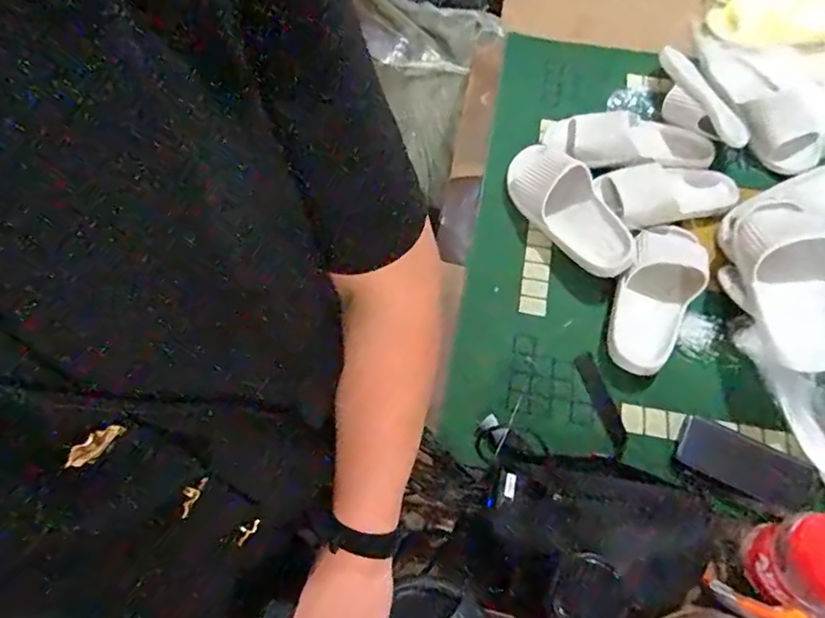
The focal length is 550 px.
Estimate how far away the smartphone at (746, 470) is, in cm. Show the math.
Opposite edges: (678, 436), (818, 500)
Actual size across the line of sight ≈ 19.5 cm
Size in pixels = √((818 - 678)² + (500 - 436)²) = 154 px
Depth = focal length · actual size / size in pixels = 550 · 19.5 / 154 = 69.6 cm
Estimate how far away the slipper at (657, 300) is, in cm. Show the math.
Opposite edges: (684, 230), (626, 371)
Actual size across the line of sight ≈ 21.9 cm
Size in pixels = √((684 - 626)² + (371 - 230)²) = 152 px
Depth = focal length · actual size / size in pixels = 550 · 21.9 / 152 = 79.2 cm
